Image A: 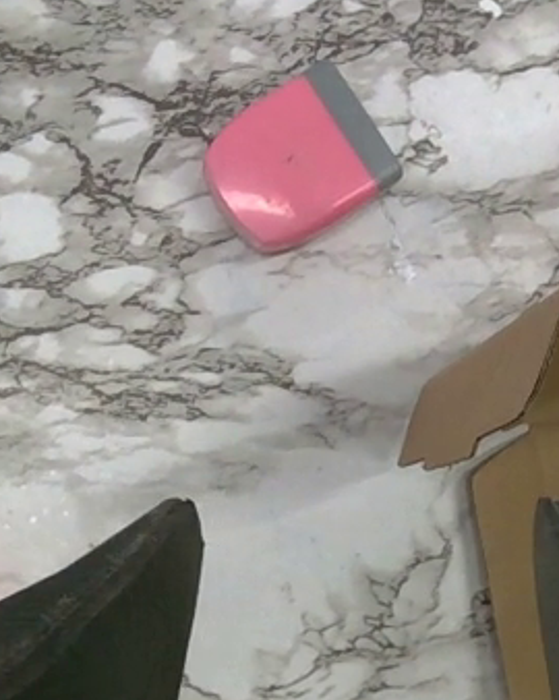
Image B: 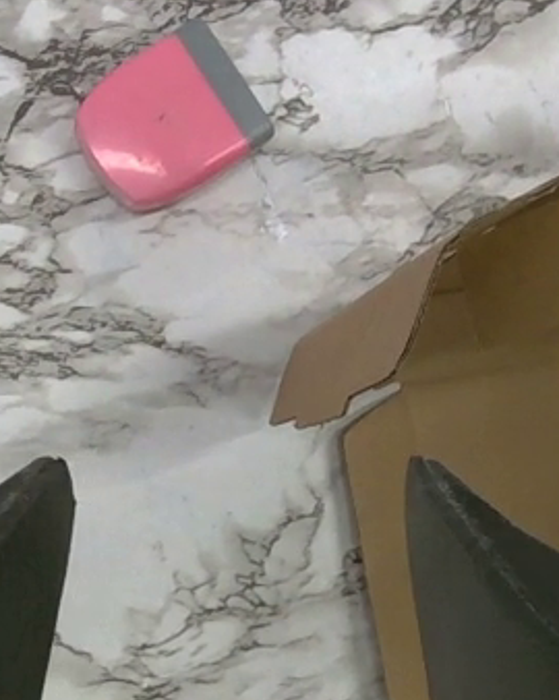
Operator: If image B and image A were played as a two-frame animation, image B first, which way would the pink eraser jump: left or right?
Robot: right
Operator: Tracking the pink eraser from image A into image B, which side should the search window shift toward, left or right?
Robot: left
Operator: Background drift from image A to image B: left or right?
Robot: left
